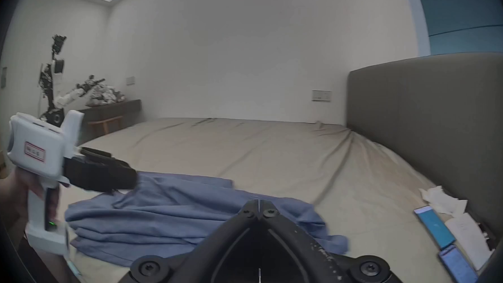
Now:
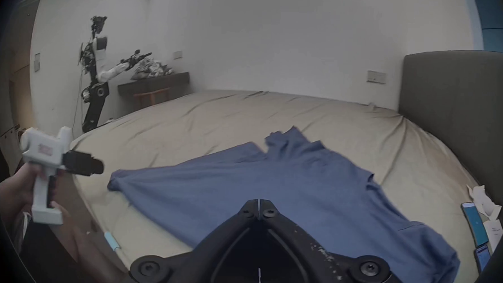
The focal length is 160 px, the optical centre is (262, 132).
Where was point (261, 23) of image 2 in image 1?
[209, 50]
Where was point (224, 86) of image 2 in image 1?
[174, 113]
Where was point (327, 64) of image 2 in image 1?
[272, 87]
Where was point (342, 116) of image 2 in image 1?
[285, 138]
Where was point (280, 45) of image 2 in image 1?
[227, 71]
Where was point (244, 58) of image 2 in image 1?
[192, 85]
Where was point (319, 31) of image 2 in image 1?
[264, 55]
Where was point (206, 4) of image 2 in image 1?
[159, 30]
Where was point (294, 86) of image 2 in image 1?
[241, 111]
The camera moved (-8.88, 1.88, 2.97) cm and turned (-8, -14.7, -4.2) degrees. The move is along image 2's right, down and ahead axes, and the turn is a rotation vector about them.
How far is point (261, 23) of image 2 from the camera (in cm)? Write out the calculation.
Same point in image 1: (209, 50)
Lens distortion: too large to triangulate
Estimated depth ≈ 126.3 cm
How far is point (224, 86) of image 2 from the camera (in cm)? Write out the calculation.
Same point in image 1: (174, 113)
Lens distortion: too large to triangulate
Estimated depth ≈ 164.2 cm
